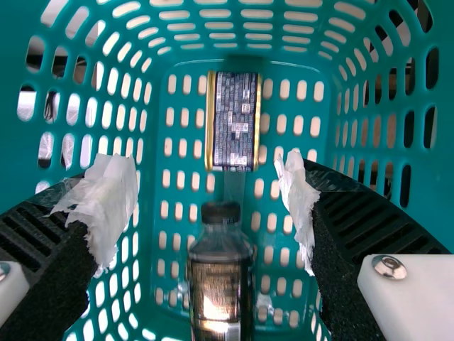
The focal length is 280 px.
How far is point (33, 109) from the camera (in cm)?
18.1
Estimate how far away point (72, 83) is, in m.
0.20
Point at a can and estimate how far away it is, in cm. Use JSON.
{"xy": [233, 121], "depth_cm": 25.7}
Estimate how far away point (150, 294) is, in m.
0.33
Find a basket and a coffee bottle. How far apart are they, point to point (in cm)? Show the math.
Basket: at (18, 163), depth ≈ 17.6 cm
Coffee bottle: at (221, 284), depth ≈ 24.9 cm
Difference across the image ≈ 16.9 cm
Depth difference = 24.9 - 17.6 = 7.3 cm
Total distance = sqrt(difference across the image^2 + depth difference^2) = sqrt(16.9^2 + 7.3^2) = 18.4 cm
